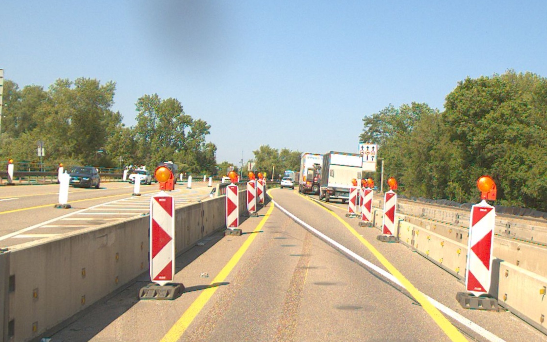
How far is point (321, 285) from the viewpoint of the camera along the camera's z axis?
10782 mm

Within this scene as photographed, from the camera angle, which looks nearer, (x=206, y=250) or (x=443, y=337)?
(x=443, y=337)

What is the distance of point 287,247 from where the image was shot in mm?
16207

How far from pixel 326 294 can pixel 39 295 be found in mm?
4167

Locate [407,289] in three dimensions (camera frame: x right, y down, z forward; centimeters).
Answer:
(178, 150, 1036)

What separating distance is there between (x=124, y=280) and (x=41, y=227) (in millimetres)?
11173

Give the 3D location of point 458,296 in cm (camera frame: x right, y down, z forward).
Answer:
(238, 153, 996)

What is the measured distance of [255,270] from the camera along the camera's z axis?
41.2ft

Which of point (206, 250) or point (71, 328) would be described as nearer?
point (71, 328)

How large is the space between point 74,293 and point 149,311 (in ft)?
5.29

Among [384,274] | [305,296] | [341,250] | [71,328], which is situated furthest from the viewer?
[341,250]

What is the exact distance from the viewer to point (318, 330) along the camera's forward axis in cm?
764

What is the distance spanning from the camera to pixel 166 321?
8135 mm

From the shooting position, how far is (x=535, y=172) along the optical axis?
157 ft

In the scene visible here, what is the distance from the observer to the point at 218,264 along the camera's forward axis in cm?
1331

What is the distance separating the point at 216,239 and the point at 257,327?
10.6 m

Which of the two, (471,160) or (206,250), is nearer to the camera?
(206,250)

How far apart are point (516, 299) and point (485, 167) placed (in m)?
56.1

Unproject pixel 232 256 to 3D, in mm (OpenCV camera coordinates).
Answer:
(-758, 1496, 14586)

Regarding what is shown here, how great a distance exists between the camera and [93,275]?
28.8 ft

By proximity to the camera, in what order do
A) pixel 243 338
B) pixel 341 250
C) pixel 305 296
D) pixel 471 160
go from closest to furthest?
pixel 243 338 → pixel 305 296 → pixel 341 250 → pixel 471 160

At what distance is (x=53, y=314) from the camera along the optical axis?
292 inches

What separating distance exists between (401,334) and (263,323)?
1.43 metres
